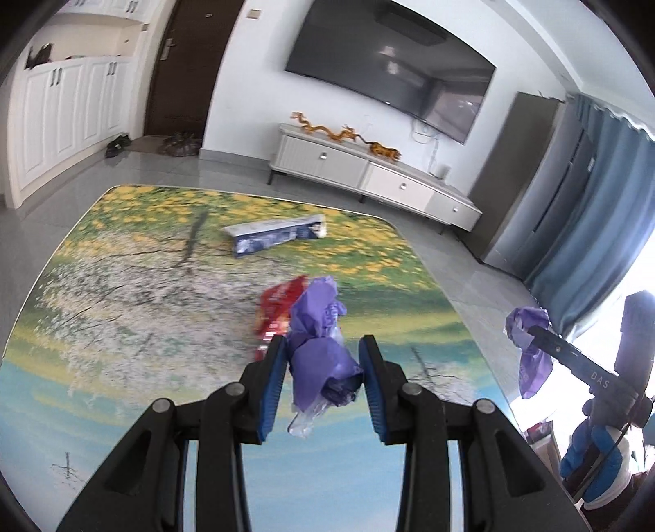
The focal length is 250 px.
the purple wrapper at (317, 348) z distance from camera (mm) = 108
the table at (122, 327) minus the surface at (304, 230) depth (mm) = -172
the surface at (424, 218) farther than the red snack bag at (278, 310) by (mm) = 2023
